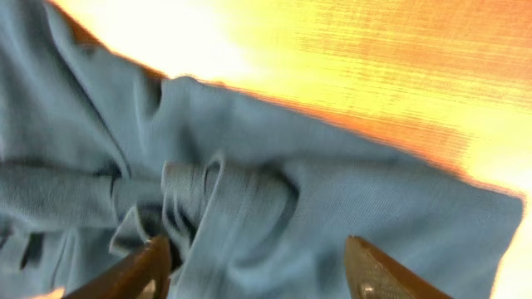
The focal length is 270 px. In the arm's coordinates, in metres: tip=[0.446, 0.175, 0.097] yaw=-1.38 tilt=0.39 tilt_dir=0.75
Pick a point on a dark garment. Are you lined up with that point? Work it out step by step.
Dark garment: at (258, 208)
Spot straight below the gripper: (292, 186)
Offset right in the image ≈ -0.019 m
Offset up in the image ≈ -0.011 m
Image right, in the arm's axes = (cos(yaw), sin(yaw)) = (cos(-1.38), sin(-1.38)) = (0.190, -0.982)
Image up, in the arm's axes = (-sin(yaw), cos(yaw)) = (0.982, 0.190)
Move = offset right * image right + offset up * image up = -0.019 * (0.190, -0.982) + (-0.011) * (0.982, 0.190) = (-0.014, 0.017) m
Goal = tip + move = (0.446, 0.175) + (-0.014, 0.017) = (0.432, 0.192) m
Length of the move = sqrt((-0.014)^2 + 0.017^2) = 0.022 m
Lined up (within 0.02 m)? 0.022 >= 0.02, so no
